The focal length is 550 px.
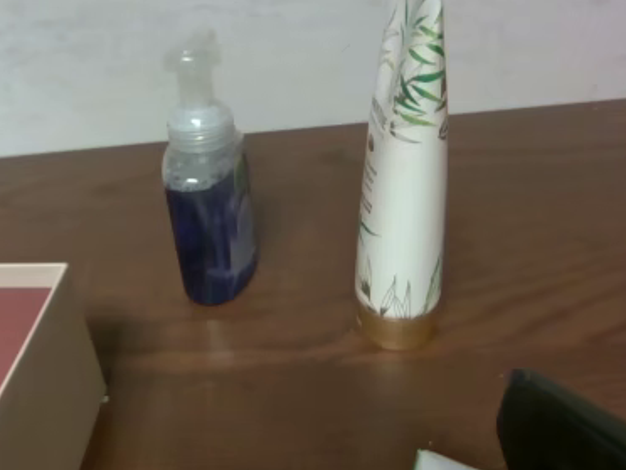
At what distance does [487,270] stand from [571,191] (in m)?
0.139

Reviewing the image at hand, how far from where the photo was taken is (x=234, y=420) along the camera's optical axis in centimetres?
29.3

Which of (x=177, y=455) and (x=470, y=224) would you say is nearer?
(x=177, y=455)

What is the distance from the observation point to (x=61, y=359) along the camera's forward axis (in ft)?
0.812

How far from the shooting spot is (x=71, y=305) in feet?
0.843

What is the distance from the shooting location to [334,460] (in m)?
0.275

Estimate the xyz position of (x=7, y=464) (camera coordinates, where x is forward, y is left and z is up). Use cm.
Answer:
(19.9, 11.8, -8.9)

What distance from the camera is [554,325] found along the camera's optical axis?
13.90 inches

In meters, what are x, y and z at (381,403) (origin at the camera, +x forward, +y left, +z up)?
(0.304, -0.035, -0.089)

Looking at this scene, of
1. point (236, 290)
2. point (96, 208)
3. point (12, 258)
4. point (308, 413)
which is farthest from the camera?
point (96, 208)

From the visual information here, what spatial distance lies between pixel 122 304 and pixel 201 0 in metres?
0.305

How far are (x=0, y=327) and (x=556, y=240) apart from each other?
374 mm

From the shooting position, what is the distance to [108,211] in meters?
0.473

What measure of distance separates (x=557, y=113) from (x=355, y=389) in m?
0.438

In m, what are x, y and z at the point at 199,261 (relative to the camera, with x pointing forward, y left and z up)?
(0.348, 0.074, -0.017)

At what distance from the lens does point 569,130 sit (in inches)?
22.75

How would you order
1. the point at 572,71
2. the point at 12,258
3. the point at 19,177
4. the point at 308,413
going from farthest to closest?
the point at 572,71 → the point at 19,177 → the point at 12,258 → the point at 308,413

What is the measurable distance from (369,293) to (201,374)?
0.108 meters

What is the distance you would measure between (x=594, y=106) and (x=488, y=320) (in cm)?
38.3

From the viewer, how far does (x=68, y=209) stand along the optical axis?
1.565 ft

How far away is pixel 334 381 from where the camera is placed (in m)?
0.316

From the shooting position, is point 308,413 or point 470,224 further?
point 470,224

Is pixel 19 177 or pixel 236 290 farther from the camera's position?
pixel 19 177
